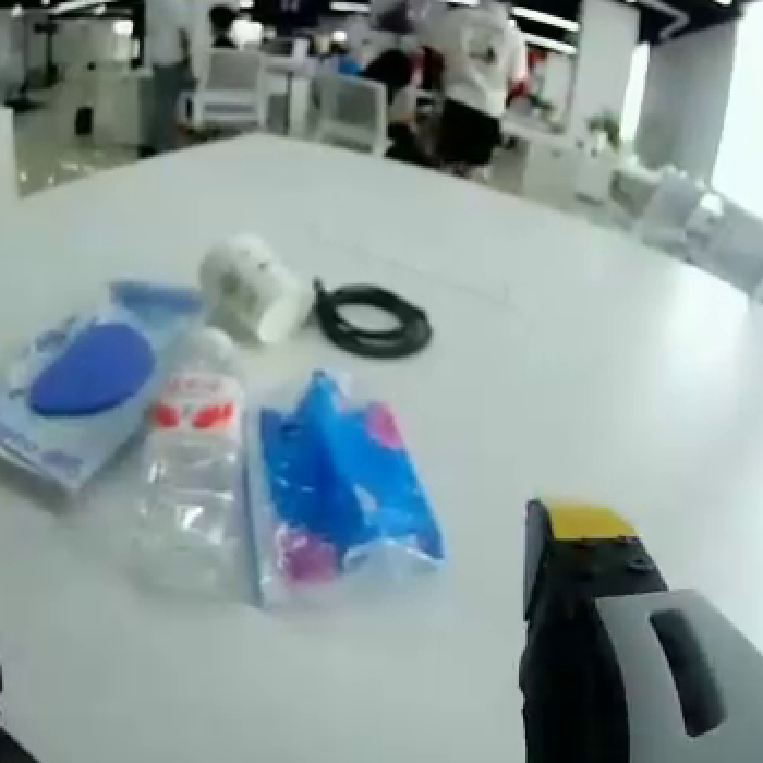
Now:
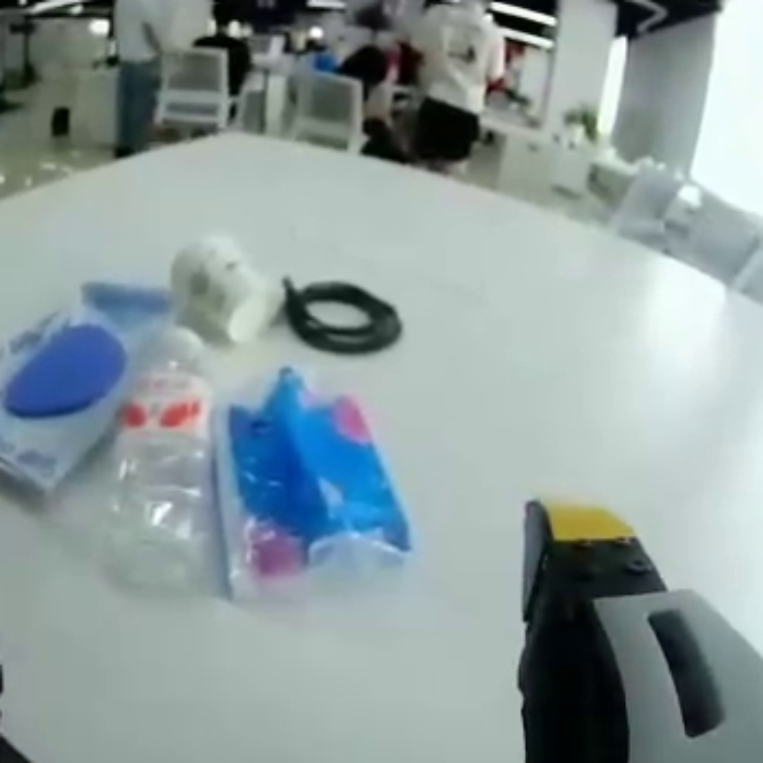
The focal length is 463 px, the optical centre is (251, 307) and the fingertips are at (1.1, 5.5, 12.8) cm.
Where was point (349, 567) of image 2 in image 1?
[382, 574]
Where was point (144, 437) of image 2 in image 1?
[176, 438]
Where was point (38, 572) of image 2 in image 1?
[59, 574]
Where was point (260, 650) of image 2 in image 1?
[289, 658]
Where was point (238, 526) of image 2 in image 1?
[270, 532]
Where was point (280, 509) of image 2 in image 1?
[312, 514]
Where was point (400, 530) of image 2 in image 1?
[432, 538]
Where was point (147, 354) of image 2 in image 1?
[176, 354]
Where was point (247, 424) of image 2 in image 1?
[278, 427]
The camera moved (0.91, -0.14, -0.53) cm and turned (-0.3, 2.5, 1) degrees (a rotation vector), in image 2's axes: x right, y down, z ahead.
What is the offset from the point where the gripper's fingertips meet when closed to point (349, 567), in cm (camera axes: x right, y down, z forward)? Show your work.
Same point in image 1: (382, 574)
Lens distortion: too large to triangulate
Estimated depth ~ 20.8 cm
Right of the camera ~ 5.0 cm
Down from the camera ~ 13.5 cm
From the fingertips = (right, down, depth) - fingertips = (5.0, 13.5, 20.8) - (1.1, 5.5, 12.8) = (3.9, 8.0, 8.0) cm
Between the fingers? no
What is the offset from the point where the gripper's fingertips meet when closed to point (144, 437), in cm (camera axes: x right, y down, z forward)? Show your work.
Same point in image 1: (176, 438)
Lens distortion: too large to triangulate
Estimated depth ~ 23.3 cm
Right of the camera ~ -5.7 cm
Down from the camera ~ 6.9 cm
From the fingertips = (right, down, depth) - fingertips = (-5.7, 6.9, 23.3) - (1.1, 5.5, 12.8) = (-6.8, 1.4, 10.5) cm
Between the fingers? no
